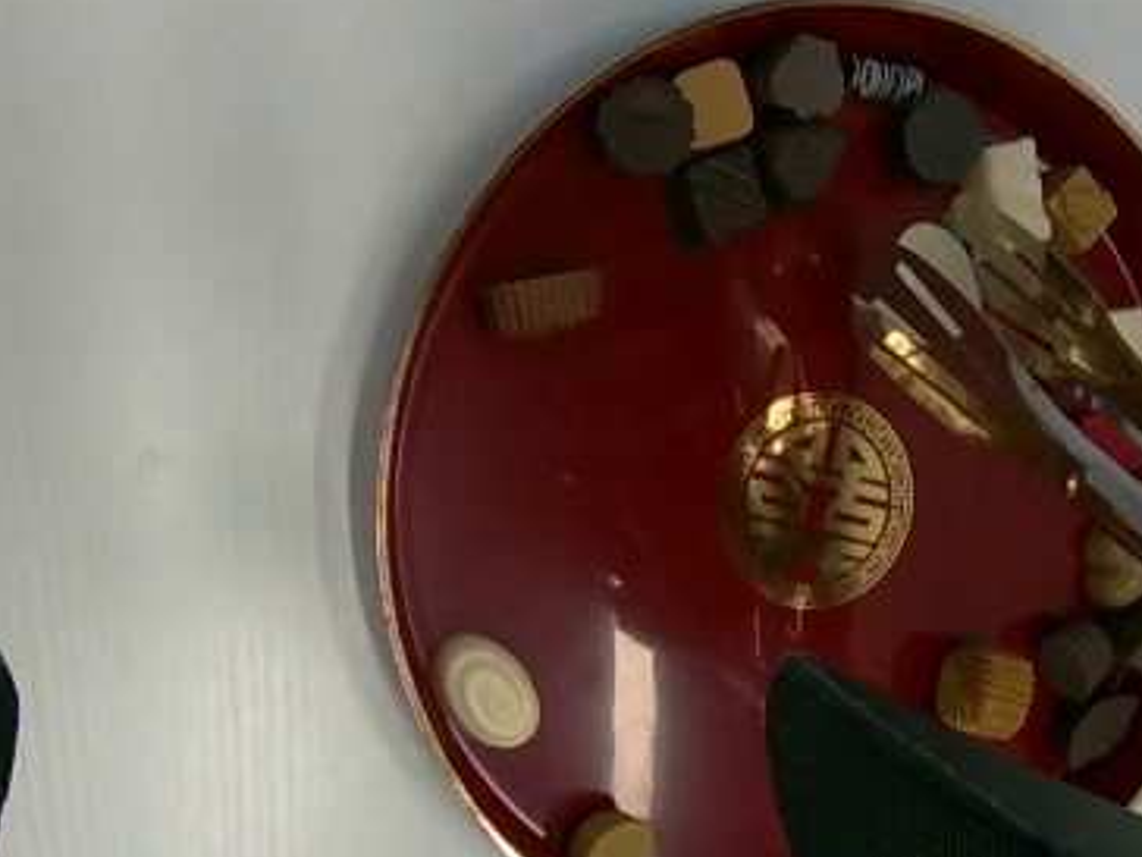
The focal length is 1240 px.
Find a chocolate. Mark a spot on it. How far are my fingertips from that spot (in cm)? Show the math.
Where the fingertips would meet: at (389, 689), depth ≈ 14.9 cm
Chocolate: at (647, 114), depth ≈ 35.1 cm
Forward = object depth − fingertip depth = 35.1 − 14.9 = 20.2 cm
Right of the fingertips ≈ 6.9 cm
Down from the fingertips ≈ -13.9 cm
Total distance = √(forward² + right² + down²) = √(20.2² + 6.9² + (-13.9)²) = 25.5 cm
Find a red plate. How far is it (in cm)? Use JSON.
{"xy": [563, 500], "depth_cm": 37.4}
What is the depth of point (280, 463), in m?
0.356
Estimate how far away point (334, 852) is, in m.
0.372
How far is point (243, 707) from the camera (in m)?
0.361
